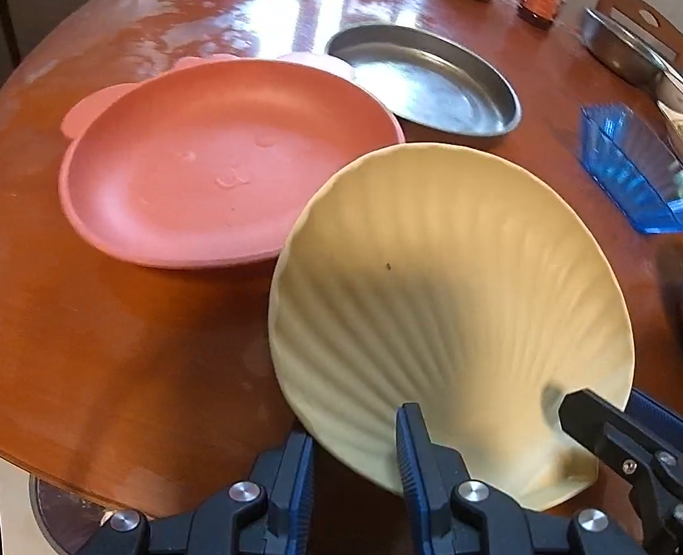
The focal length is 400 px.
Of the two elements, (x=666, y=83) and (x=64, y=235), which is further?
(x=666, y=83)

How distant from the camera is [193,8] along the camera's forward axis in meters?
0.281

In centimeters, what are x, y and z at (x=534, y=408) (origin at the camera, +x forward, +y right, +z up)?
(14.8, 8.2, -5.4)

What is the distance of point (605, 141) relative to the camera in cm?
22.1

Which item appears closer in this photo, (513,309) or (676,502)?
(676,502)

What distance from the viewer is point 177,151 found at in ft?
0.603

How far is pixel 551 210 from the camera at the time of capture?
16.0 cm

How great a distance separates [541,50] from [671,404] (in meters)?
0.428

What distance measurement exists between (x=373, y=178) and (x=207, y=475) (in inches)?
4.76

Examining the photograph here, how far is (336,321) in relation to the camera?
13.3 cm

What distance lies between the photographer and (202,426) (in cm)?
12.7

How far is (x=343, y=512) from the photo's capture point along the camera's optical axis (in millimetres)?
121

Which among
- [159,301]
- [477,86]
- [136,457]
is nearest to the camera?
[136,457]

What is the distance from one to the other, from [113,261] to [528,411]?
0.188 m

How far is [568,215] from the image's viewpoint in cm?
15.8

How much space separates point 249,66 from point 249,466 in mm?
199

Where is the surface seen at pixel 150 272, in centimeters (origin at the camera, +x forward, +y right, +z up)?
(15.2, -8.0, 0.3)
